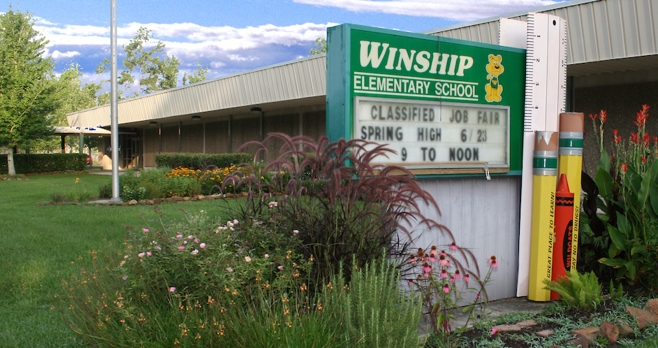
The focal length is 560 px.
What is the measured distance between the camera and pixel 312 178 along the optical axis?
4.38 metres

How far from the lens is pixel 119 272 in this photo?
14.0 ft

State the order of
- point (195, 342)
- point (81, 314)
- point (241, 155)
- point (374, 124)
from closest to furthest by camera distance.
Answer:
point (195, 342)
point (81, 314)
point (374, 124)
point (241, 155)

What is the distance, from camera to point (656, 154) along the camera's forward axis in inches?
236

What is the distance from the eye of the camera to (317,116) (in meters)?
24.8

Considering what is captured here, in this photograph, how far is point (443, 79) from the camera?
5427 mm

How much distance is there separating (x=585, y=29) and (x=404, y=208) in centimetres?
906

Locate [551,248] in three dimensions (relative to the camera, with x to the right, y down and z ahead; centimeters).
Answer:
(228, 76, 563)

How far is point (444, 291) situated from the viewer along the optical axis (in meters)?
4.19

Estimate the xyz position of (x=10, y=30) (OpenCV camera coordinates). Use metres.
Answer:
(-19.43, -8.77, 35.48)

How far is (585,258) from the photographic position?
6.11 m

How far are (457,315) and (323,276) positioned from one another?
1.58 m

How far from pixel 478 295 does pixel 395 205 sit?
1036mm

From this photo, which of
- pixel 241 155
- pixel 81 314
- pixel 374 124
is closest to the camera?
pixel 81 314

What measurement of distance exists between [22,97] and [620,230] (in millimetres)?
33129

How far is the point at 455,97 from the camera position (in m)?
5.53

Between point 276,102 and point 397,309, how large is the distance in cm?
2038

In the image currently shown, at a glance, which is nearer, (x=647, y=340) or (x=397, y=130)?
(x=647, y=340)

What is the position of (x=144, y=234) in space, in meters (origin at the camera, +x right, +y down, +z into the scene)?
(-1.40, 0.46, 4.33)

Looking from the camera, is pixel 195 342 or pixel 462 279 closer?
pixel 195 342

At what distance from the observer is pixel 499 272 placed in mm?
5745

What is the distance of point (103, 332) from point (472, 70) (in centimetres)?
405

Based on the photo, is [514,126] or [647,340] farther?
[514,126]
